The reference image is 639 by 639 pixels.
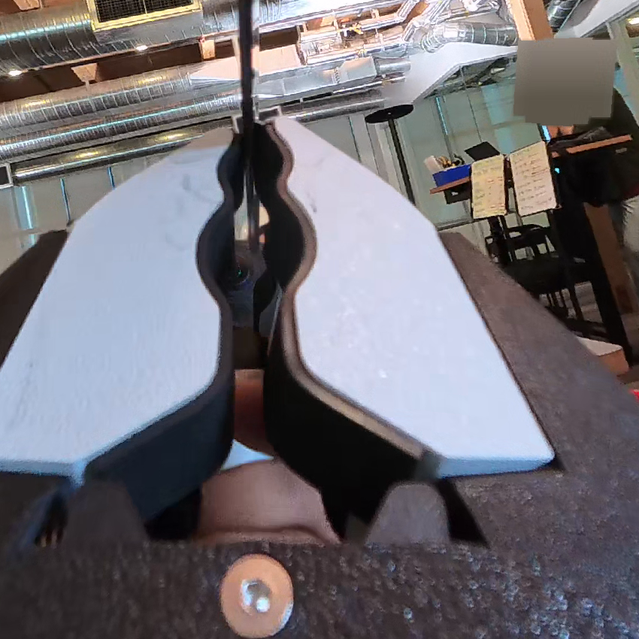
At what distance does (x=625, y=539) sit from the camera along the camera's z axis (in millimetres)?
67

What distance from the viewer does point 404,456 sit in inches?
2.78

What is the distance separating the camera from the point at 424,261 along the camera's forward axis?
0.300 ft

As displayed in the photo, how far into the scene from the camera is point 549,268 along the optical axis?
12.724 ft

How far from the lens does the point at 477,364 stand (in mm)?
79

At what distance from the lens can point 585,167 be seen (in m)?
3.49

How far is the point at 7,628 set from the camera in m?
0.05

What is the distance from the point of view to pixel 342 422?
2.87 inches
